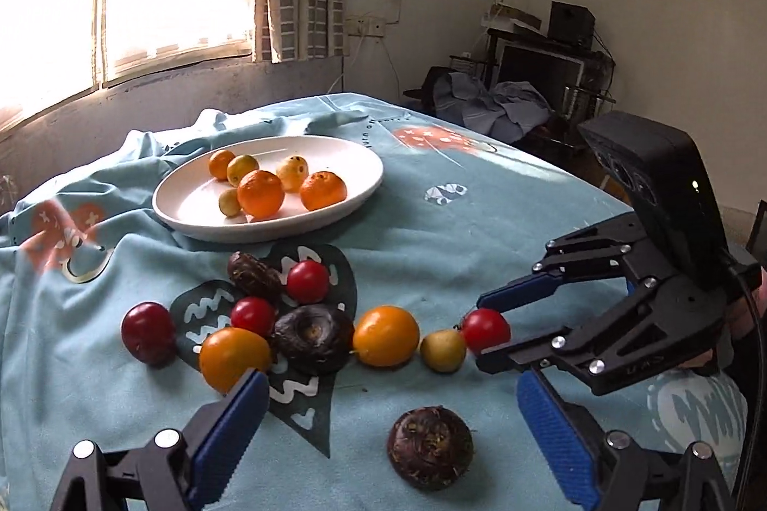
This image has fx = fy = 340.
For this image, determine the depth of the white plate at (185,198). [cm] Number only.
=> 31.6
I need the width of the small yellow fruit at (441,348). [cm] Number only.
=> 2.6
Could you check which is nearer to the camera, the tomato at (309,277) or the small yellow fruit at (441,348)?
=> small yellow fruit
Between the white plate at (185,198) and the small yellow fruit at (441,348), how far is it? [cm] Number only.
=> 31.8
